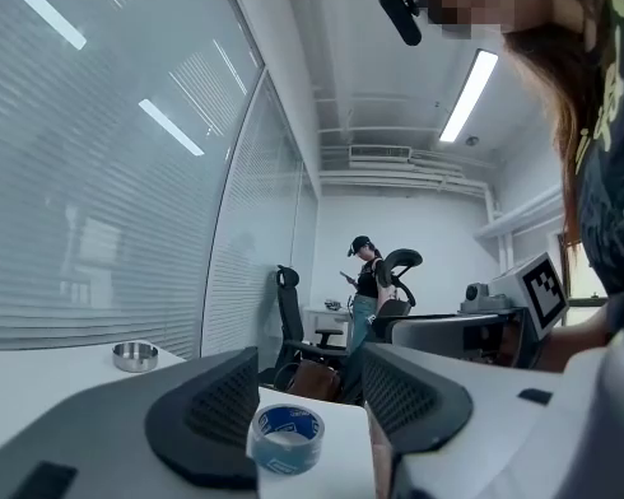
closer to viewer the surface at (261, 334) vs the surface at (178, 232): the surface at (178, 232)
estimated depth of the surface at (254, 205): 110.2 centimeters
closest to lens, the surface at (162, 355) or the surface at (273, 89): the surface at (162, 355)
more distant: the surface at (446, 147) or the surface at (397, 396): the surface at (446, 147)
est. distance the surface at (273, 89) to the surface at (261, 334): 178.5 centimeters
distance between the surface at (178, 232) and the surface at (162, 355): 40.0 centimeters
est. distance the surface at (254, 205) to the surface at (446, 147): 307.5 centimeters
